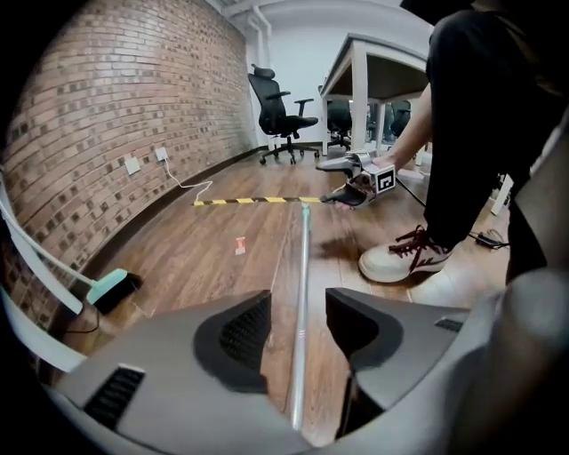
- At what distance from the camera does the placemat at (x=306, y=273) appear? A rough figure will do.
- Not visible
